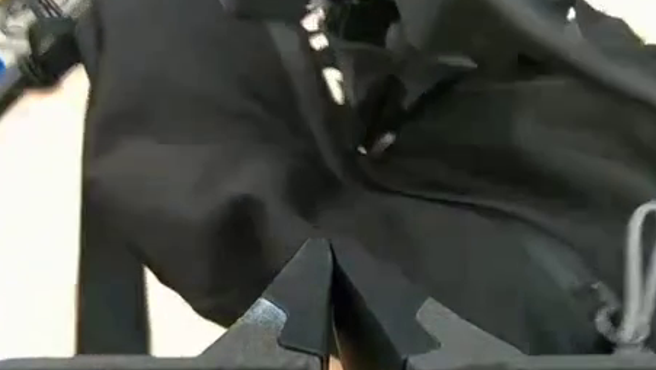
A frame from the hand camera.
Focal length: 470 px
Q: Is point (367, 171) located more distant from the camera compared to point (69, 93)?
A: no
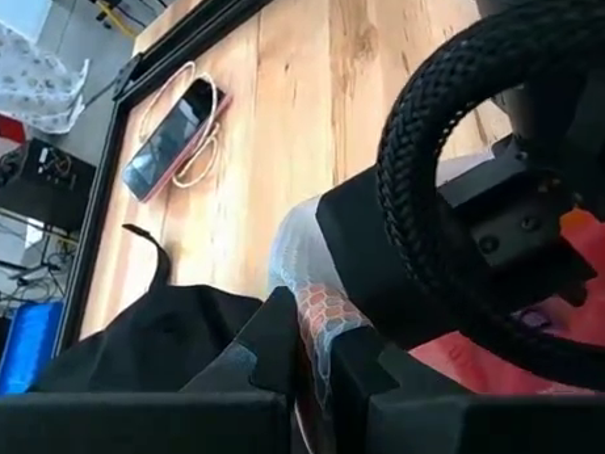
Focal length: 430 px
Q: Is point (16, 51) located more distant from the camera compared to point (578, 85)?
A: yes
